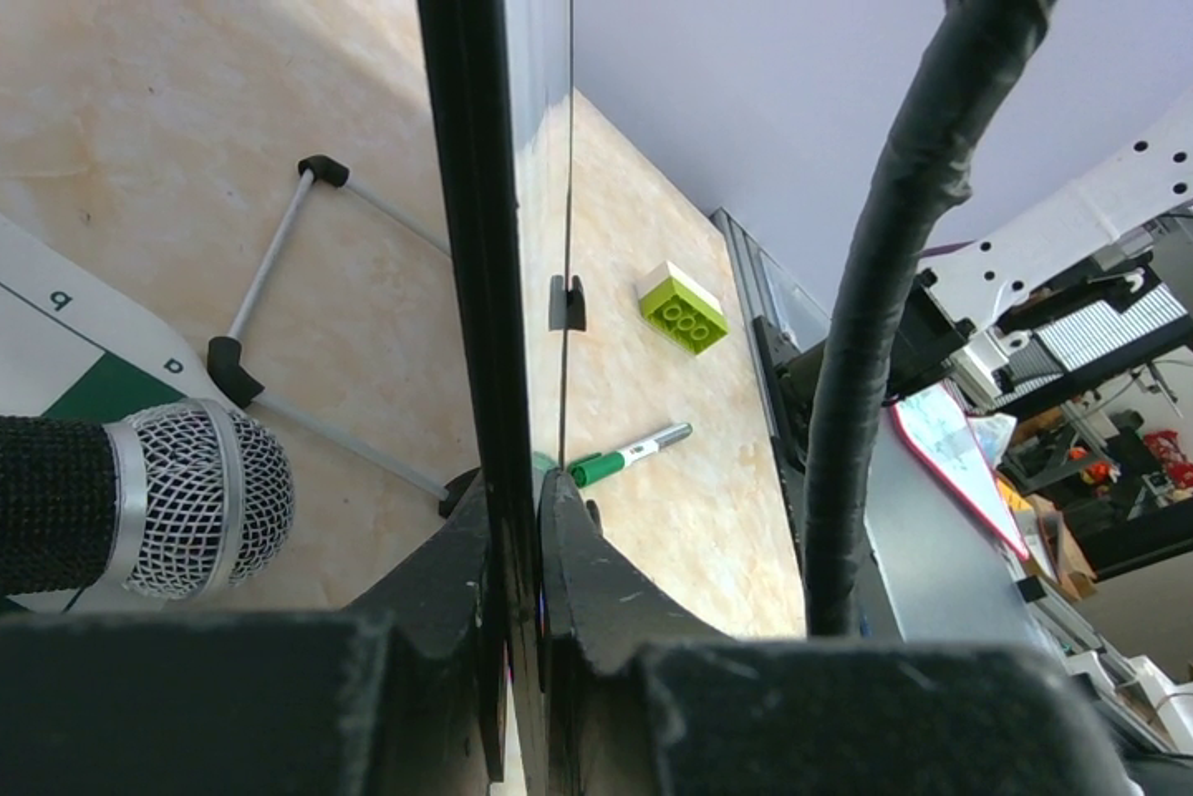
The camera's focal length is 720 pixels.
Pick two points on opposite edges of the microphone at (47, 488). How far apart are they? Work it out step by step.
True span: about 3.7 cm
Edge pixels: (46, 419), (50, 589)
Span in the image = sqrt((50 - 46)^2 + (589 - 419)^2) = 170 px
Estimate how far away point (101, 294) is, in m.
0.224
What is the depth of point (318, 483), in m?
0.249
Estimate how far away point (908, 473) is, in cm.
81.8
